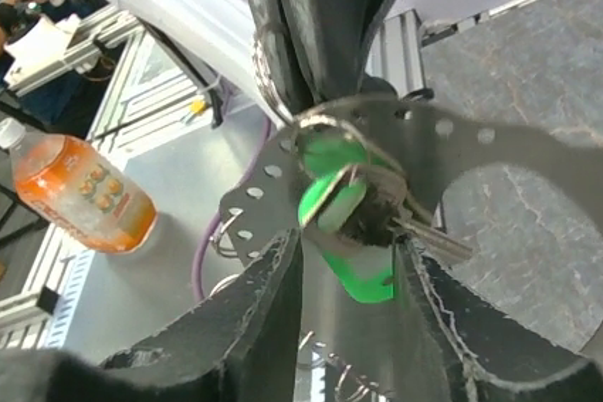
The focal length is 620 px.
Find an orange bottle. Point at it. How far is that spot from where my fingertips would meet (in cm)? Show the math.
Where the fingertips would meet: at (346, 241), depth ≈ 15.0 cm
Orange bottle: at (83, 192), depth ≈ 67.4 cm
Forward = object depth - fingertip depth = 67.4 - 15.0 = 52.4 cm
Right of the fingertips ≈ -29.6 cm
Down from the fingertips ≈ 0.5 cm
Distance = √(forward² + right² + down²) = √(52.4² + (-29.6)² + 0.5²) = 60.2 cm
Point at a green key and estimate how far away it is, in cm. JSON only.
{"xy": [362, 262], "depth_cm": 14.2}
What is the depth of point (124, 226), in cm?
71.6
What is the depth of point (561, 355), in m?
0.076
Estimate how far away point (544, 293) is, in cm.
46.2
